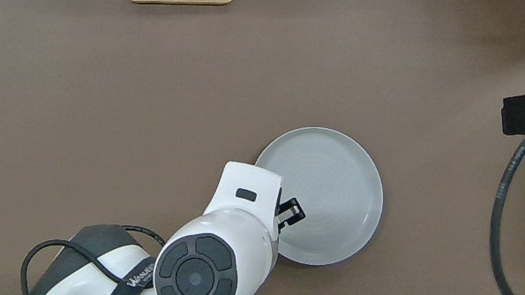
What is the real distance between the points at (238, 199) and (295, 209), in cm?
12.4
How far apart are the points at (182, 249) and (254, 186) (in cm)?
15.7
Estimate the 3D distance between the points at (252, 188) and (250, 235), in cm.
9.0
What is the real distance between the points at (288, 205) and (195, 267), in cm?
26.3
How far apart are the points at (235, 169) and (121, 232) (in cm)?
13.8
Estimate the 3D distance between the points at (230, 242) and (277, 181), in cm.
14.2
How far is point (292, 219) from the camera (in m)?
0.745
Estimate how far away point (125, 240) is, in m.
0.591
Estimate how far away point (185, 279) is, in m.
0.498
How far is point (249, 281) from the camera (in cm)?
51.3
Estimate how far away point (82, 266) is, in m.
0.557
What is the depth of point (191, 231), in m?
0.520
